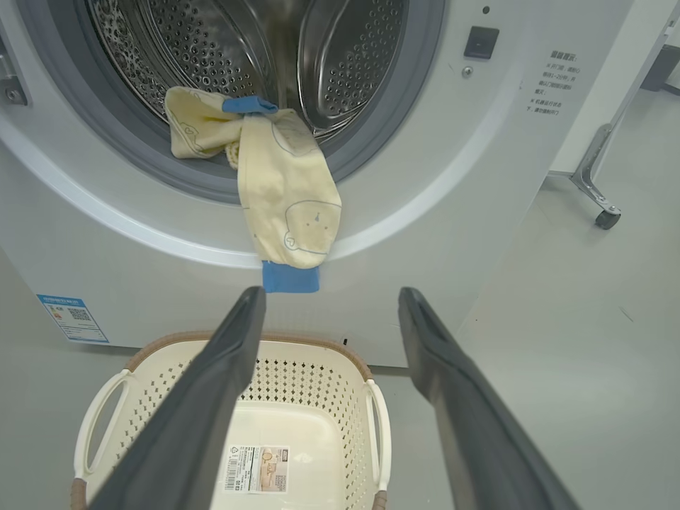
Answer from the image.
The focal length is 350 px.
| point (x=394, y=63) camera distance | 27 centimeters |
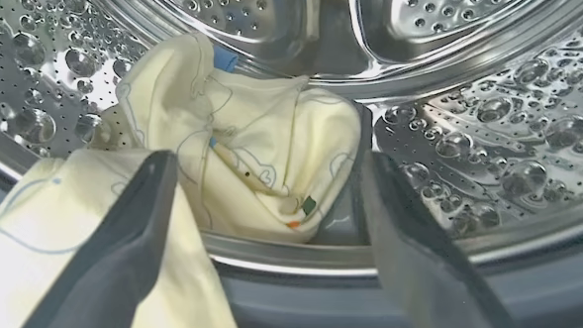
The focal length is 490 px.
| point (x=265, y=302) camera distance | 18 centimeters |
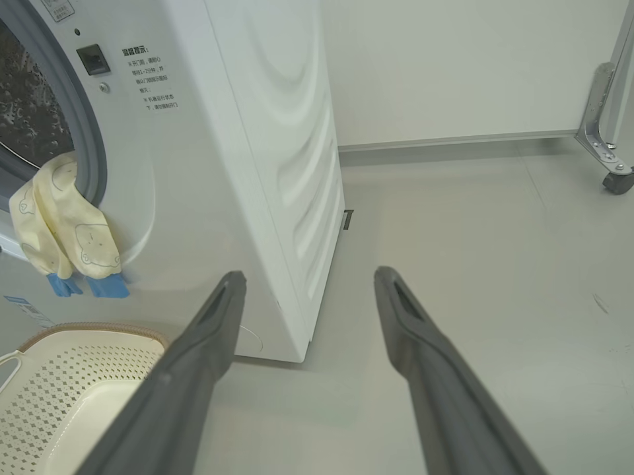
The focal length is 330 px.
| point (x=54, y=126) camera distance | 57 centimeters |
